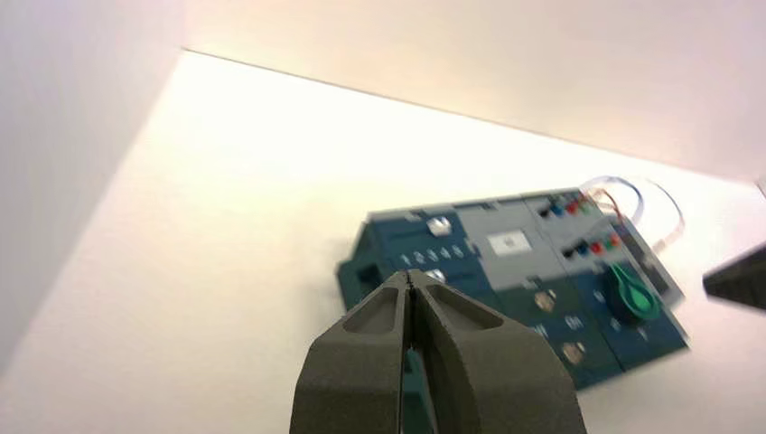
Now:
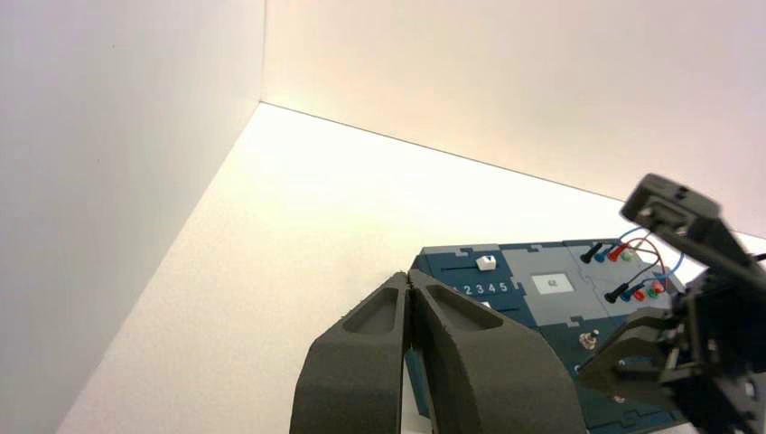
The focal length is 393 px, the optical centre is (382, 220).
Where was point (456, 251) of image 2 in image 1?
[406, 215]
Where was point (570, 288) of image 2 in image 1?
[527, 247]
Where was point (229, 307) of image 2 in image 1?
[162, 292]
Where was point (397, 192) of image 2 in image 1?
[346, 148]
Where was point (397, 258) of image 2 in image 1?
[349, 222]
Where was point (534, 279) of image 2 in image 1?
[490, 240]
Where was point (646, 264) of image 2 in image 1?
[604, 215]
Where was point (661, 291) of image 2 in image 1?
[618, 242]
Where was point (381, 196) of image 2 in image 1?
[329, 154]
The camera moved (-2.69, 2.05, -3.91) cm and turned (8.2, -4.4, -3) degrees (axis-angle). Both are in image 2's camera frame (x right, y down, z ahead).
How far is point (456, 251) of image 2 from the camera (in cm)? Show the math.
Same point in image 1: (406, 215)
Lens distortion: small
Without the rotation = (406, 215) rotated by (-8.2, 4.4, 3) degrees = (436, 274)
Shift in y = 274 - 251 = 23 px
Pixels from centre = 274 - 220 = 54 px
Depth = (focal length × move down - pixels from centre × move ahead) / shift = (393 × 2.05 - 54 × (-3.91)) / 23 = (805.65 - (-211.14)) / 23 = 1016.79 / 23 = 44.2 cm
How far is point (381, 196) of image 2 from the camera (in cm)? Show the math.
Same point in image 1: (329, 154)
Lens distortion: small
Without the rotation = (329, 154) rotated by (-8.2, 4.4, 3) degrees = (362, 209)
Shift in x = 362 - 381 = -19 px
Pixels from centre = 362 - 382 = -20 px
Depth = (focal length × move right - pixels from centre × move ahead) / shift = (393 × (-2.69) - (-20) × (-3.91)) / (-19) = (-1057.17 - 78.2) / (-19) = -1135.37 / (-19) = 59.8 cm
